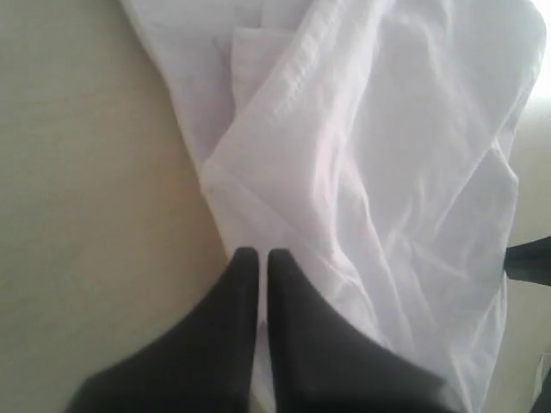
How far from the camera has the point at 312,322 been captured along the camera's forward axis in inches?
2.98

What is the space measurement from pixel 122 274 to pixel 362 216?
0.134 metres

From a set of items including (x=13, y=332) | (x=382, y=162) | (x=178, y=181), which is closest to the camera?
(x=13, y=332)

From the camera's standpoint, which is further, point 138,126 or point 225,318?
point 138,126

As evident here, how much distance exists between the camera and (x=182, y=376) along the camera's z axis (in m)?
0.056

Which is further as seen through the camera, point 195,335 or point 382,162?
point 382,162

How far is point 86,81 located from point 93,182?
33 mm

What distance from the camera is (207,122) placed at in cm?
16.9

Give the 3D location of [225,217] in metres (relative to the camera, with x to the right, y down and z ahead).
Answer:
(-0.020, 0.012, 0.176)

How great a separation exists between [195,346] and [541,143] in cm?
47.0

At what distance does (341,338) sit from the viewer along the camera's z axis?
0.070 meters

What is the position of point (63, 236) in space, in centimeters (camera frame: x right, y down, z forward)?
(-6.7, 1.6, 13.6)

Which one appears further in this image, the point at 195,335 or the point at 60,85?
the point at 60,85

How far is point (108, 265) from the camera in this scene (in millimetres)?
146

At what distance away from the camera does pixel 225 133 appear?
176 millimetres

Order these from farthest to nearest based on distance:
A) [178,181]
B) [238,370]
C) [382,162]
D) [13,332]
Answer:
[382,162], [178,181], [13,332], [238,370]

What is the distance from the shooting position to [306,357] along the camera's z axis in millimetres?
63

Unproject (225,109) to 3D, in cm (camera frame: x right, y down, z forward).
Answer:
(-2.0, -3.2, 17.6)

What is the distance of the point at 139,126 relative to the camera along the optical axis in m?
0.152

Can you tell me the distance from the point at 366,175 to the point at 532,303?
12.14 inches

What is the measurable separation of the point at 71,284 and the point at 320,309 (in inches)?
3.69

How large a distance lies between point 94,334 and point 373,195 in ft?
0.532

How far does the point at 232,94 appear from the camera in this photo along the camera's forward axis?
0.178 metres
